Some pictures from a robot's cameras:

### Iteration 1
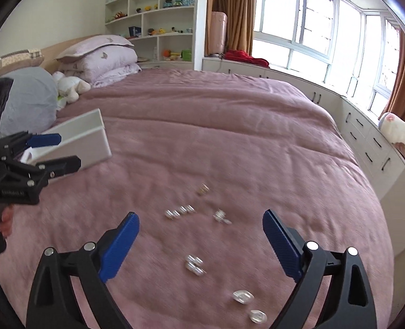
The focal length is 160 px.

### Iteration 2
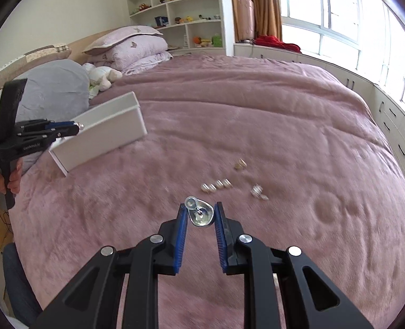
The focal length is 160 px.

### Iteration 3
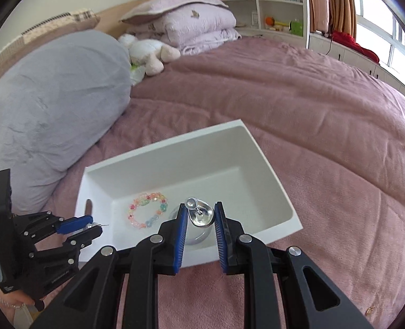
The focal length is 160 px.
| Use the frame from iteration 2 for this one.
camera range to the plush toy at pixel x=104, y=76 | 32.6in |
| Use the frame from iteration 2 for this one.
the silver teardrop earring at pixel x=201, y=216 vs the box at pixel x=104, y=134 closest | the silver teardrop earring |
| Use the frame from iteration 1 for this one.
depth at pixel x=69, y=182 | 12.2in |
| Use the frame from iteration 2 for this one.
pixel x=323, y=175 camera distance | 10.2in |
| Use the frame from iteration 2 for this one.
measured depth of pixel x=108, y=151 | 15.9in |
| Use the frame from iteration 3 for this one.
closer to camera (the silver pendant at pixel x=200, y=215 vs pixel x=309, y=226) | the silver pendant at pixel x=200, y=215 |
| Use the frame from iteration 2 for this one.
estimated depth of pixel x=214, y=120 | 16.4in |
